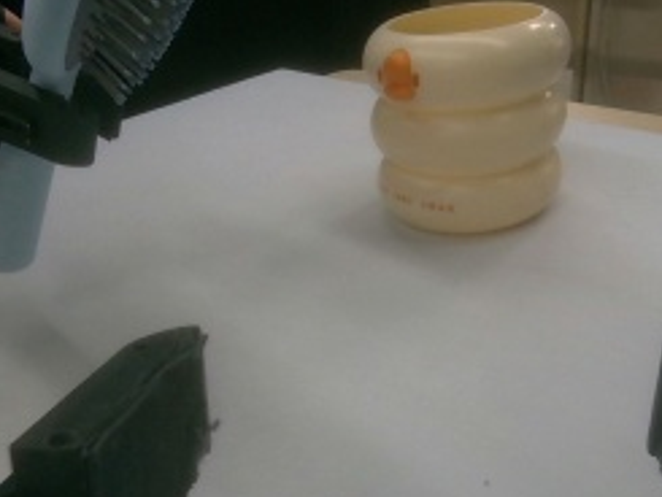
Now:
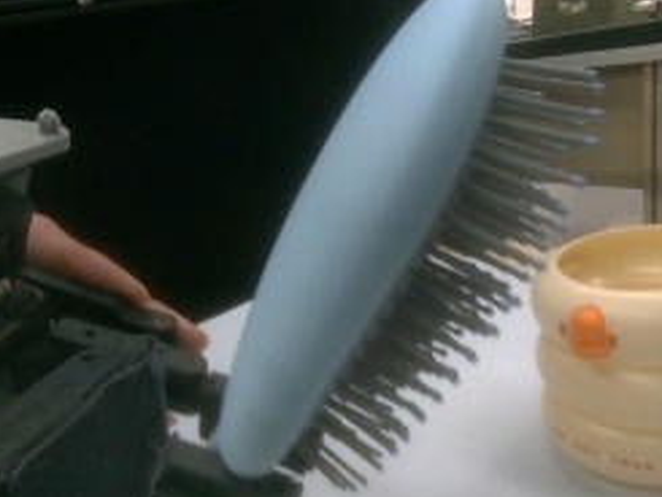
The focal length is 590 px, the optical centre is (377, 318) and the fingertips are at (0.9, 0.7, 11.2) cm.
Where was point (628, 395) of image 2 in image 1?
[436, 143]
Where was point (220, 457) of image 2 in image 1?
[29, 74]
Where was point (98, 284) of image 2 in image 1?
out of view
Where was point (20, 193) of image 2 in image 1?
out of view
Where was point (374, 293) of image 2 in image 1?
out of view
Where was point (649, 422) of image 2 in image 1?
[455, 169]
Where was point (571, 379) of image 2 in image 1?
[394, 136]
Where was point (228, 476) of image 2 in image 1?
[36, 91]
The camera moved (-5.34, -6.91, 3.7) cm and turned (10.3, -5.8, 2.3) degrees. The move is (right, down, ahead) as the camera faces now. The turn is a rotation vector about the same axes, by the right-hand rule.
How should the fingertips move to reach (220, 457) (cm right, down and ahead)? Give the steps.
Same point in image 1: (29, 74)
Lens distortion: small
With the camera's turn undone = (29, 74) rotated by (-10.3, 5.8, -2.3) degrees = (114, 211)
Parallax in y = 211 - 457 = -246 px
Pixels from centre = 211 - 318 = -107 px
Depth = (focal length × move down - pixels from centre × move ahead) / parallax = (590 × (-6.91) - (-107) × 3.7) / (-246) = (-4076.9 - (-395.9)) / (-246) = -3681 / (-246) = 15.0 cm
Right of the camera = (x - centre x) × depth / focal length = (220 - 377) × 15.0 / 590 = -4.0 cm
Down from the camera = (y - centre y) × depth / focal length = (457 - 318) × 15.0 / 590 = 3.5 cm
From the fingertips = (right, down, depth) - fingertips = (-4.0, 3.5, 15.0) - (0.9, 0.7, 11.2) = (-4.9, 2.8, 3.8) cm
Is that point where the fingertips would close? no
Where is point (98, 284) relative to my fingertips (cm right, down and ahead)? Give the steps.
Same point in image 1: out of view, so can't triangulate
Depth ≈ 19.3 cm
Right of the camera = (x - centre x) × depth / focal length = (98 - 377) × 19.3 / 590 = -9.1 cm
Down from the camera = (y - centre y) × depth / focal length = (284 - 318) × 19.3 / 590 = -1.1 cm
From the fingertips = (right, down, depth) - fingertips = (-9.1, -1.1, 19.3) - (0.9, 0.7, 11.2) = (-10.0, -1.8, 8.1) cm
Is that point where the fingertips would close? no
